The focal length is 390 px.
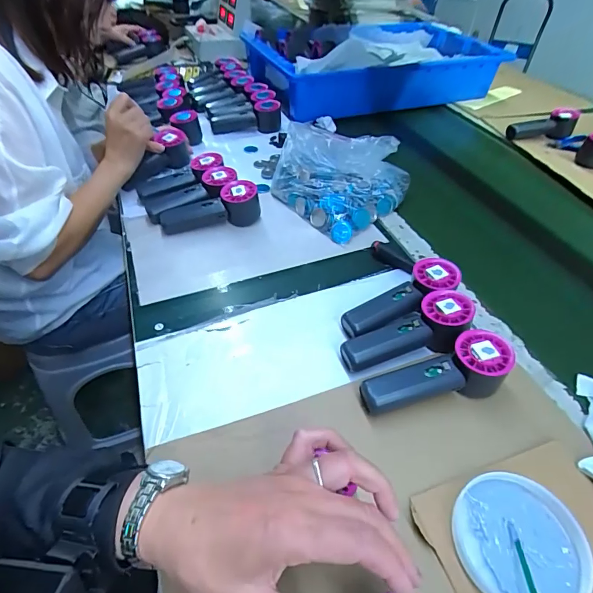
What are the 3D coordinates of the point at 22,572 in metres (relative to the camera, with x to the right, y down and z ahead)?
(-0.174, 0.175, 0.250)

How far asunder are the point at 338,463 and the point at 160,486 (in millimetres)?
121

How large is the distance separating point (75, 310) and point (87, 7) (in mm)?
472

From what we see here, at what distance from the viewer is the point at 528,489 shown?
343 millimetres

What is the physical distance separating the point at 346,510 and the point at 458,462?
195 millimetres

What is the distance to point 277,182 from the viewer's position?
718 mm

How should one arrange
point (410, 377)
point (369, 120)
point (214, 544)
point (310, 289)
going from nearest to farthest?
point (214, 544) → point (410, 377) → point (310, 289) → point (369, 120)

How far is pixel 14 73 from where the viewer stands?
20.05 inches

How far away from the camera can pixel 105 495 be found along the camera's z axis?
26.4 cm

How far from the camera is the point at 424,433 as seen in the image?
0.405 meters

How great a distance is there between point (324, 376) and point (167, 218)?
366 mm

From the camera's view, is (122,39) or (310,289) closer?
(310,289)

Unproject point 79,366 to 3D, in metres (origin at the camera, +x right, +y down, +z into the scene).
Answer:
(-0.453, 0.147, 0.822)

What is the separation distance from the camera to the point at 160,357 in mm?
460

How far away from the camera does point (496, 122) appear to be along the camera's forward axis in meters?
1.072

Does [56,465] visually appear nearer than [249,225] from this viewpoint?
Yes

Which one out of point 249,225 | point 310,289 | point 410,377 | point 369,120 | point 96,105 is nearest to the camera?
point 410,377

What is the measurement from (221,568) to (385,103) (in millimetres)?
1098

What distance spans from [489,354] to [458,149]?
785mm

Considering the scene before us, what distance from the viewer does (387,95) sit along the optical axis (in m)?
1.014

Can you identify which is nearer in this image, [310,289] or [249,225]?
[310,289]

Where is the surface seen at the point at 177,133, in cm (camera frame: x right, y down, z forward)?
(-22.8, -31.3, 75.5)

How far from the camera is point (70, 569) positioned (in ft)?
0.788
